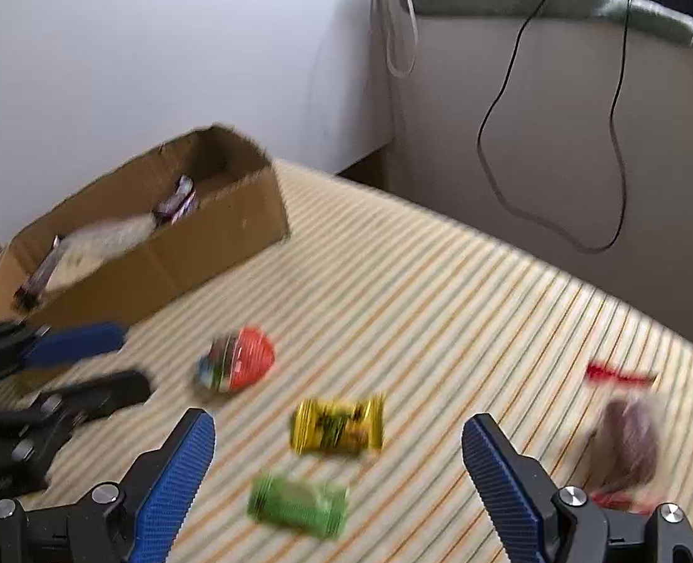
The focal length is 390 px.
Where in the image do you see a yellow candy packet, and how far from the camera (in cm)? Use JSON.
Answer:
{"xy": [337, 425], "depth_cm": 17.4}

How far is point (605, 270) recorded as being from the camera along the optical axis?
1.609ft

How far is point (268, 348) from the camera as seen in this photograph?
0.695ft

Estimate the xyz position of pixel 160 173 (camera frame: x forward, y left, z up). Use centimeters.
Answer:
(35.3, 18.8, 11.4)

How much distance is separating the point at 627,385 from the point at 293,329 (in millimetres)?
189

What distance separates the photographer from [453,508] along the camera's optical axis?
0.146 meters

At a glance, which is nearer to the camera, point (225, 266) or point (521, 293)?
point (521, 293)

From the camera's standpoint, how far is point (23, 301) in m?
0.248

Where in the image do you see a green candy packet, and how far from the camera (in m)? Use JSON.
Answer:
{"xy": [298, 505], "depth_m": 0.151}

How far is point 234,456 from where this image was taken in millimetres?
177

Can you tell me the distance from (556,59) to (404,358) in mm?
422

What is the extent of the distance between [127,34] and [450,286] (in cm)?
39.4

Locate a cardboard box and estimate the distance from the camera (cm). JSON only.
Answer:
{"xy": [207, 258], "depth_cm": 25.8}

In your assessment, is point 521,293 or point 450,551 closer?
point 450,551

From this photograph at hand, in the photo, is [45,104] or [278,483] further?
[45,104]

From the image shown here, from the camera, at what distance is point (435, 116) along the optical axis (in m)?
0.552

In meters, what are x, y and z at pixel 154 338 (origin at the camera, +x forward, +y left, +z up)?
(0.242, 0.132, -0.037)

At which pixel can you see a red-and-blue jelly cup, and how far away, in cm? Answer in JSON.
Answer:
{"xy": [237, 360], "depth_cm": 20.3}

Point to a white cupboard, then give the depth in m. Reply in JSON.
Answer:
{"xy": [82, 77], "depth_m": 0.280}

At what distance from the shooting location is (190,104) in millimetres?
388

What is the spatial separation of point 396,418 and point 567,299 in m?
0.134

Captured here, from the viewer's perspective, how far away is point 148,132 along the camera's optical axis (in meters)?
0.368
